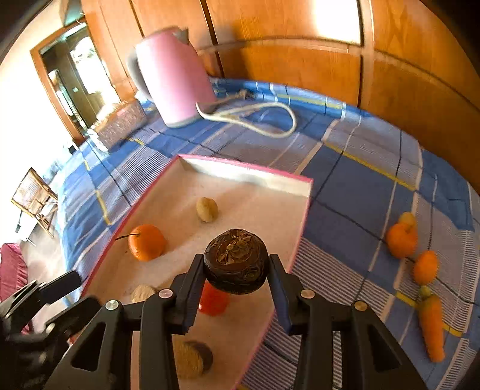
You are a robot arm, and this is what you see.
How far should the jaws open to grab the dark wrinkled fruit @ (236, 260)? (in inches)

Something like 1.5 inches.

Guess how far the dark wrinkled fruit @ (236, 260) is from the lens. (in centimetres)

Looks like 10.4 centimetres.

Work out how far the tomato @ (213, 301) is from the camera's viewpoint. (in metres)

Looks like 0.135 metres.

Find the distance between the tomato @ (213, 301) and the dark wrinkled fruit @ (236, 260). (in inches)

About 2.3 inches.

